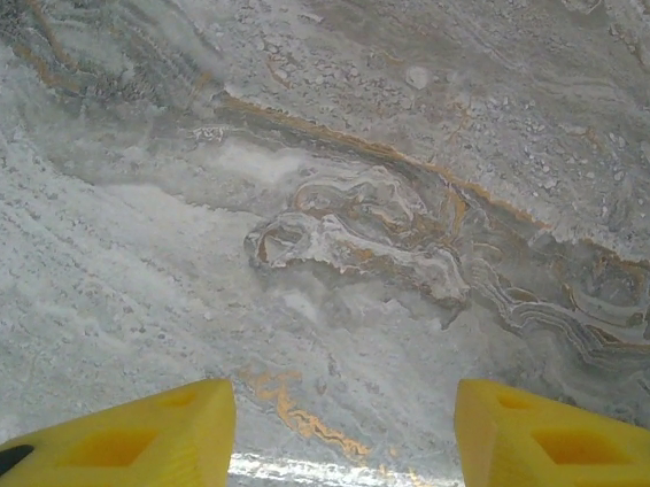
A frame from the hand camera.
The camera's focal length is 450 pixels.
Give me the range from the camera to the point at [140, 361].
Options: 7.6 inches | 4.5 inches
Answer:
7.6 inches
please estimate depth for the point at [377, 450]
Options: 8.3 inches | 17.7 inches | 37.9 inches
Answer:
8.3 inches
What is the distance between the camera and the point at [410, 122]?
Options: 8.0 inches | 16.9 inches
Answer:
8.0 inches
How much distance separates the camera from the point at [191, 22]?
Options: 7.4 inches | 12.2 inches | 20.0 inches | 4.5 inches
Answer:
7.4 inches
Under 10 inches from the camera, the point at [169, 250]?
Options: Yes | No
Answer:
Yes
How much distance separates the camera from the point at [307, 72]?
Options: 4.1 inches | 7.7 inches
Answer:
7.7 inches
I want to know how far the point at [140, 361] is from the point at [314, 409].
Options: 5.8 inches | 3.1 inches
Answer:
3.1 inches
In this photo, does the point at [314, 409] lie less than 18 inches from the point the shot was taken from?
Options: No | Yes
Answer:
Yes
